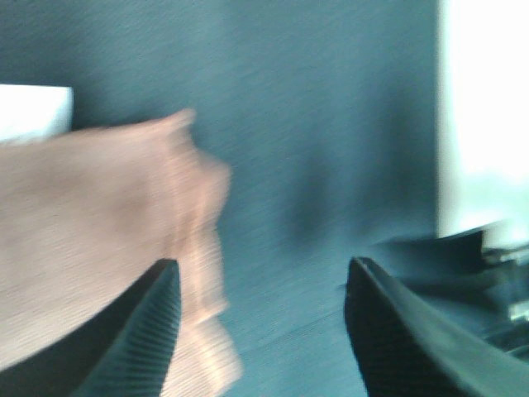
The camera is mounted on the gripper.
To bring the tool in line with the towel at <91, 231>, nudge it left.
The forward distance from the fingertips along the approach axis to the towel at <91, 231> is 2.4 in.
